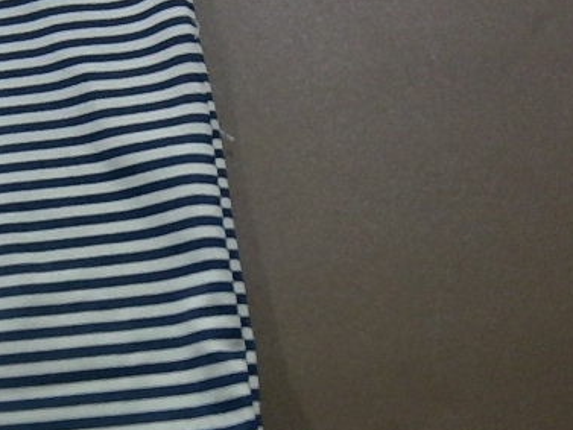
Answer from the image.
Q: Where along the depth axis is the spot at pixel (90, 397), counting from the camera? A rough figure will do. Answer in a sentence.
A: From the viewpoint of this photo, the spot at pixel (90, 397) is 7 in away.
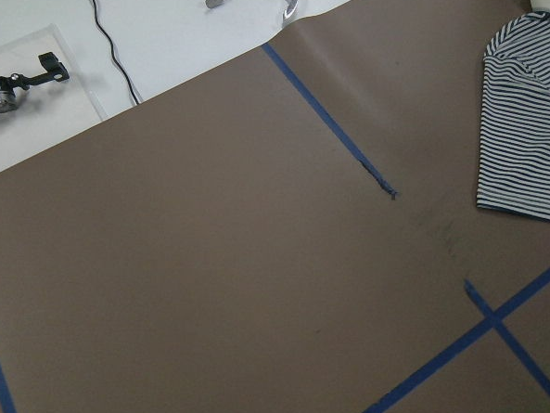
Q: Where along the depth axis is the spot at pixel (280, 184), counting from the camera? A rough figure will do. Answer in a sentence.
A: From the viewpoint of this photo, the spot at pixel (280, 184) is 18 in away.
